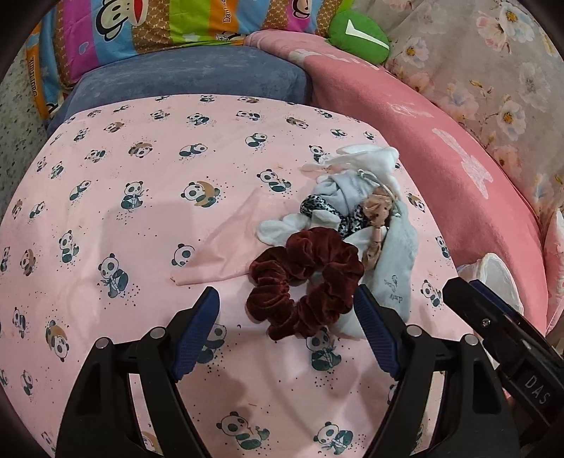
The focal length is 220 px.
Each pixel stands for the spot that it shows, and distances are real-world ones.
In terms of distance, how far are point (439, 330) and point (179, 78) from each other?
0.635m

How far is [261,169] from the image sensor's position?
8.94 inches

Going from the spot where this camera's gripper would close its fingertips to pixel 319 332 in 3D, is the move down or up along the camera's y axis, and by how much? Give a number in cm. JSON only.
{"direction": "down", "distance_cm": 4.3}

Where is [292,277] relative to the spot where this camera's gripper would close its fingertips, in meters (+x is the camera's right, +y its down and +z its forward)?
(0.004, -0.002, 0.023)

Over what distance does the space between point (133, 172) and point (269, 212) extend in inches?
6.12

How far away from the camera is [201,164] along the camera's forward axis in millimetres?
211

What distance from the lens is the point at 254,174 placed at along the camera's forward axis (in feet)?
0.722

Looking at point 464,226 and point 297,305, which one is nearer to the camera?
point 297,305

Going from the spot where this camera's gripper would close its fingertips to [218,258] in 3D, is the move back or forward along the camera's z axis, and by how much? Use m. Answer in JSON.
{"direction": "forward", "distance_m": 0.026}

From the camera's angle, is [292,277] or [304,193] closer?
[292,277]

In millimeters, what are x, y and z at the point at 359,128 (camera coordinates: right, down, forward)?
(135, -191, 360)

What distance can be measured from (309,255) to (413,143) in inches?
15.94

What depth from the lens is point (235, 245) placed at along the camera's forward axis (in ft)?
0.548

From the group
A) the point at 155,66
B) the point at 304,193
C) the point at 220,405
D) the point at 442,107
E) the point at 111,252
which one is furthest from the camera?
the point at 442,107

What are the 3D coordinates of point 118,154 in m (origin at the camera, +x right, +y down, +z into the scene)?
(-0.204, -0.092, 0.192)

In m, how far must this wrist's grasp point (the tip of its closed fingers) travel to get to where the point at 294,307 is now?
0.017

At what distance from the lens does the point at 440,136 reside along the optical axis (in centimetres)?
39.8

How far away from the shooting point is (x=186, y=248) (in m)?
0.160

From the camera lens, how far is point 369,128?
0.383 m

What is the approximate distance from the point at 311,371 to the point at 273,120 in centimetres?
30.9

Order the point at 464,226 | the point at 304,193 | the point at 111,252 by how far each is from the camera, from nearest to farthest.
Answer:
the point at 111,252
the point at 304,193
the point at 464,226

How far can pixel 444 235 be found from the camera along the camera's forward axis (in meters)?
0.388

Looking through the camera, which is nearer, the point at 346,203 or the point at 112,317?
the point at 112,317

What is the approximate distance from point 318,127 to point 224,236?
0.787 ft

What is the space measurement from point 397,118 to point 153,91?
538 millimetres

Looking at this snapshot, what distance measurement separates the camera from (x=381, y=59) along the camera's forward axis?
0.798 metres

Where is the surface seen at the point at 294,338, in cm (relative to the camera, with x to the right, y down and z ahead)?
(0.5, 7.9, 14.5)
